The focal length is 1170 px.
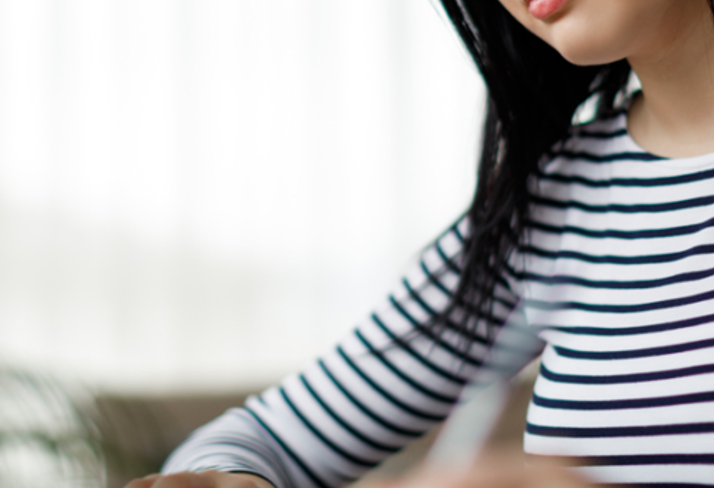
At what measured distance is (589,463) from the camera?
964 mm

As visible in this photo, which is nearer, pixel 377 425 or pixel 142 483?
pixel 142 483

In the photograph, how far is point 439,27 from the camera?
3106mm

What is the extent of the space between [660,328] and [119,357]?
201 cm

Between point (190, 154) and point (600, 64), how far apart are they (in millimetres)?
1841

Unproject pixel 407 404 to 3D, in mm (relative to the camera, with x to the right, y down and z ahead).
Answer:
(47, 149, 1105)

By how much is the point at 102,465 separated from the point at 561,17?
1.67 metres

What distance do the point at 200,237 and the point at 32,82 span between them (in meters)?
0.55

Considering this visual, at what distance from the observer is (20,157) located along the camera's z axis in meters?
2.71

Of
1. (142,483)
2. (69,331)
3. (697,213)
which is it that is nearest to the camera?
(142,483)

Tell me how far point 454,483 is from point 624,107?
819 millimetres

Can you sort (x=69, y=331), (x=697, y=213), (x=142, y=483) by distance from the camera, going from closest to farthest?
1. (x=142, y=483)
2. (x=697, y=213)
3. (x=69, y=331)

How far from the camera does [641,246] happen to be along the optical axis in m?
1.01

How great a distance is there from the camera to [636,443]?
0.93m

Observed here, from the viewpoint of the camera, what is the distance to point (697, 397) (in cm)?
90

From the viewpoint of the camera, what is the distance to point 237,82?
9.50 feet

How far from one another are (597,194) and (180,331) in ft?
6.15

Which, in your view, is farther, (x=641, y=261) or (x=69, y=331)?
(x=69, y=331)

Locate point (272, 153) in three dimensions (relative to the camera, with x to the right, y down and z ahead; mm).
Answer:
(-213, -228, 2922)

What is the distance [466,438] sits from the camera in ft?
1.30

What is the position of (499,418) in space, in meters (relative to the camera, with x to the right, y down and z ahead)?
(0.05, 0.06, 0.40)

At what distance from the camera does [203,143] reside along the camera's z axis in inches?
112

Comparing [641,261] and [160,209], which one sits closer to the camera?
[641,261]
